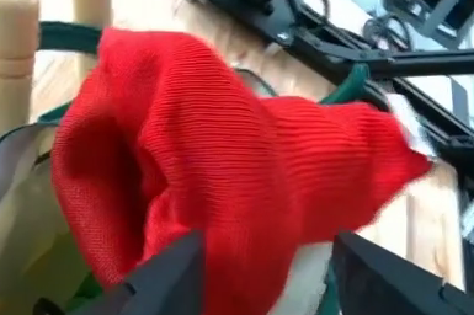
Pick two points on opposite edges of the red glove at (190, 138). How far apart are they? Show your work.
True size ≈ 8.5 cm
Endpoints: (101, 40), (294, 252)
Apparent size = √((294 − 101)² + (252 − 40)²) = 287 px
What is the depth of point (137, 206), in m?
0.12
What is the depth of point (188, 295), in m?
0.08
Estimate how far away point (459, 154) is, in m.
0.52
